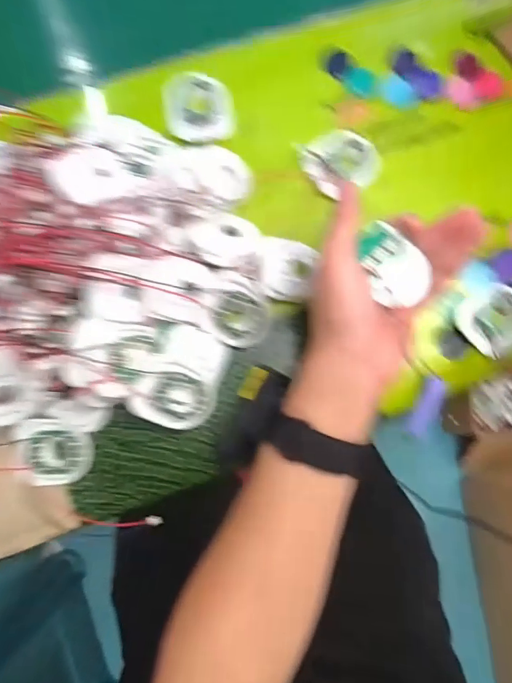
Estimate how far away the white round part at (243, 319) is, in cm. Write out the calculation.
Edges: (239, 290), (239, 349)
Real span ≈ 4.5 cm
Span in the image = 349 − 290 = 59 px
Focal length ≈ 440 px
Distance from the camera = focal length × real span ÷ span in the image = 440 × 4.5 ÷ 59 = 33.6 cm
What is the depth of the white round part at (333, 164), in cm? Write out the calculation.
Edges: (307, 177), (375, 147)
Real span ≈ 6.2 cm
Span in the image = √((375 − 307)² + (177 − 147)²) = 74 px
Distance from the camera = focal length × real span ÷ span in the image = 440 × 6.2 ÷ 74 = 36.9 cm
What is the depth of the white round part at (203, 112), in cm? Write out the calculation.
Edges: (163, 108), (234, 108)
Real span ≈ 5.9 cm
Span in the image = 234 − 163 = 71 px
Distance from the camera = focal length × real span ÷ span in the image = 440 × 5.9 ÷ 71 = 36.6 cm
